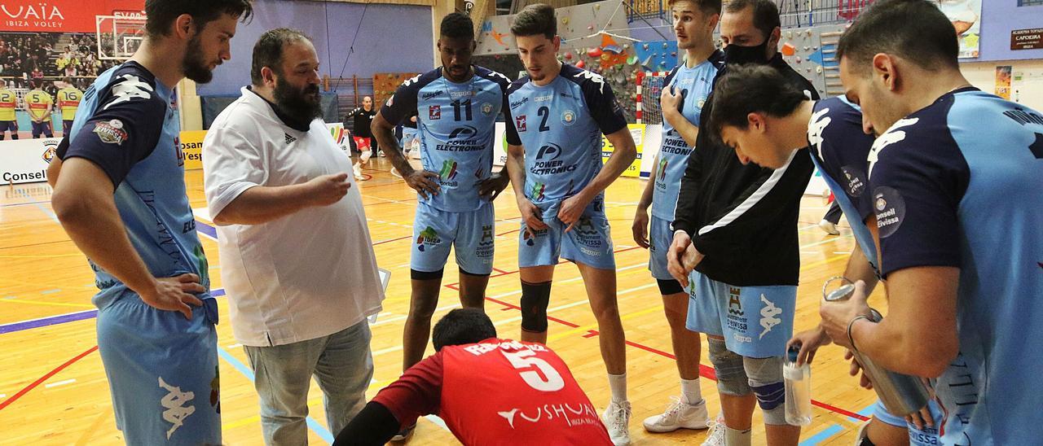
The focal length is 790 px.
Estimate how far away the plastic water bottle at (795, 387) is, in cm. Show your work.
Endpoints: (796, 351), (798, 426)
Real size ~ 23.1 cm
Apparent size = sqrt((798 - 796)**2 + (426 - 351)**2) = 75 px
Distance from the camera = focal length * real size / apparent size = 790 * 23.1 / 75 = 243.3 cm
